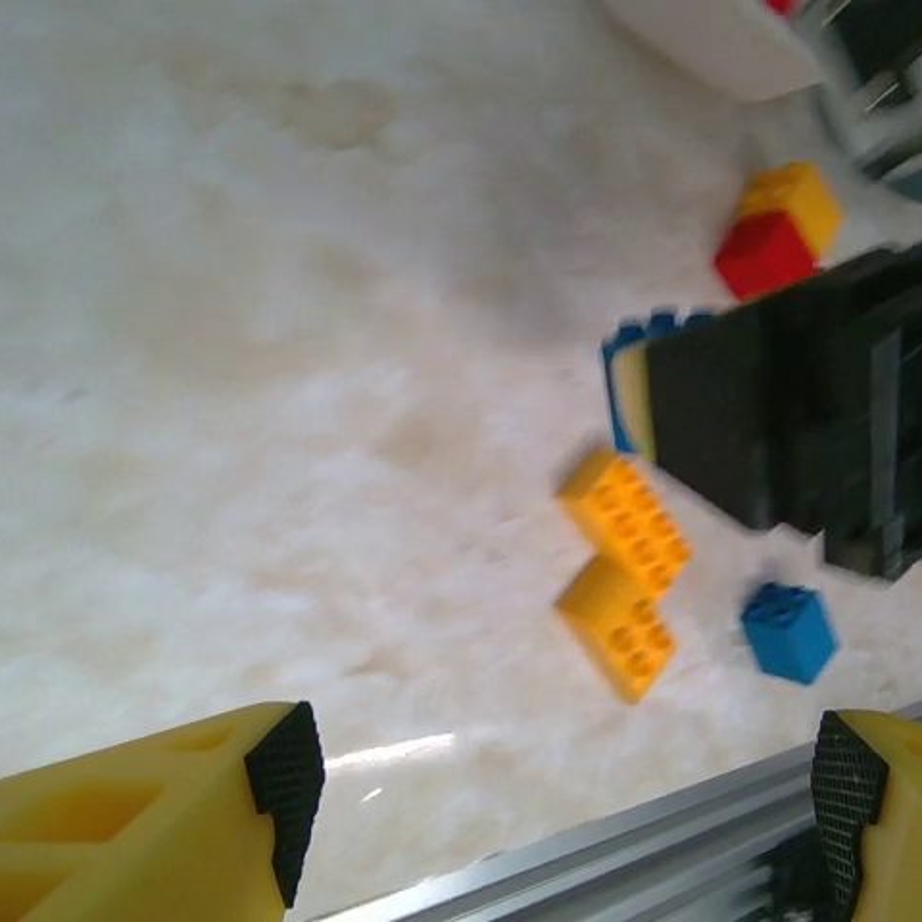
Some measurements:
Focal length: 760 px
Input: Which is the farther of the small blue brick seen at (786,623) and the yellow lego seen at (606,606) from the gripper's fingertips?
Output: small blue brick
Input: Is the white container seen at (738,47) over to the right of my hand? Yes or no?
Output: yes
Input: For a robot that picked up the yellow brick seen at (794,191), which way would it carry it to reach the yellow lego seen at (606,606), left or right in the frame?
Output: left
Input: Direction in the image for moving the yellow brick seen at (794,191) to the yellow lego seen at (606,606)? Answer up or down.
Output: down
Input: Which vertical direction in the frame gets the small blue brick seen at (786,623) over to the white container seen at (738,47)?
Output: up
